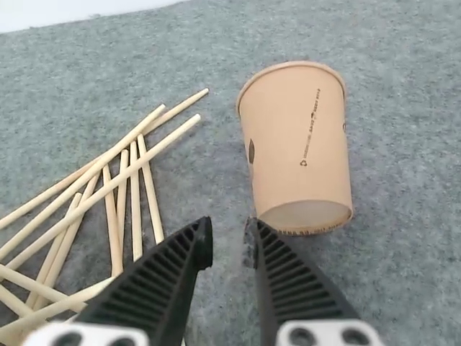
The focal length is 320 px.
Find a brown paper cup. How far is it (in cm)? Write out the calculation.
Location: (290, 106)
Edges: (288, 62), (299, 233)
Apparent size = √((299 - 288)² + (233 - 62)²) = 171 px
Real size ≈ 10.2 cm
Depth = focal length · real size / apparent size = 320 · 10.2 / 171 = 19.1 cm
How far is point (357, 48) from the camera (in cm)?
31.0
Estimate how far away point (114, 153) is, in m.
0.252
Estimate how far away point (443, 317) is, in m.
0.172
